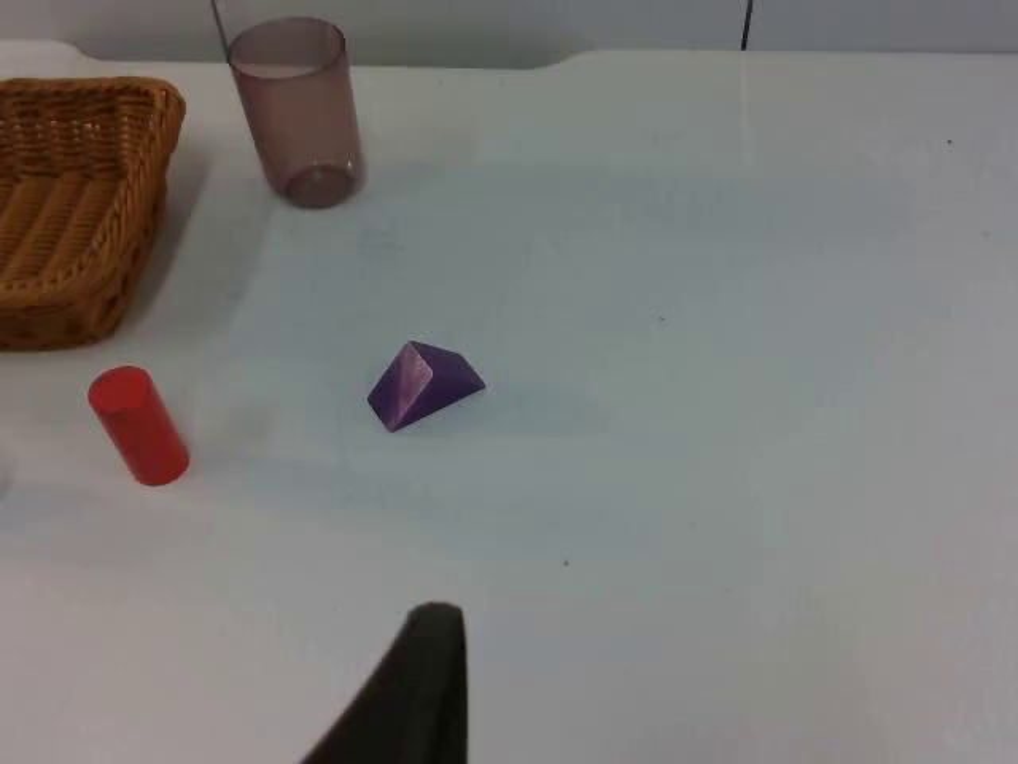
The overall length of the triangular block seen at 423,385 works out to 2.2 inches.
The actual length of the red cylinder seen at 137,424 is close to 2.4 inches.
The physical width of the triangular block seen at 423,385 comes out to 1.5 inches.
